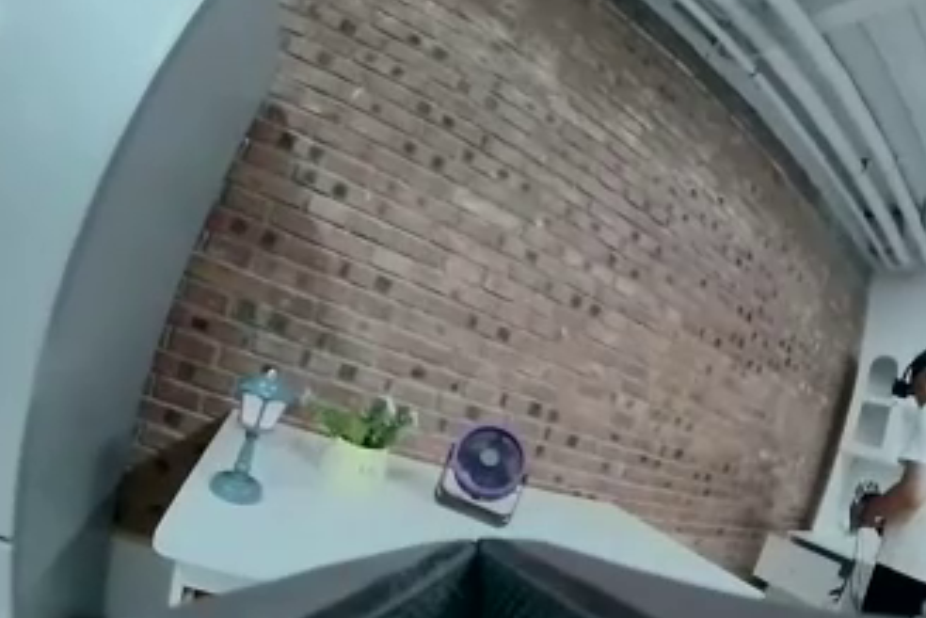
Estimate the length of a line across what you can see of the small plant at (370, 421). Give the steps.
Real size ≈ 18.1 cm
Edges: (317, 421), (413, 421)
Size in the image = 413 - 317 = 96 px
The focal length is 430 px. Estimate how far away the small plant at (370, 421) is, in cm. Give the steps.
Distance = focal length · real size / size in the image = 430 · 18.1 / 96 = 81.1 cm
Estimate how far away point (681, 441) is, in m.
1.481
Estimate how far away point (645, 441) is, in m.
1.400
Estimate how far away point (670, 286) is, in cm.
138.3
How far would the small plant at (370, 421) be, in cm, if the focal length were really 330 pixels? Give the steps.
Distance = focal length · real size / size in the image = 330 · 18.1 / 96 = 62.2 cm
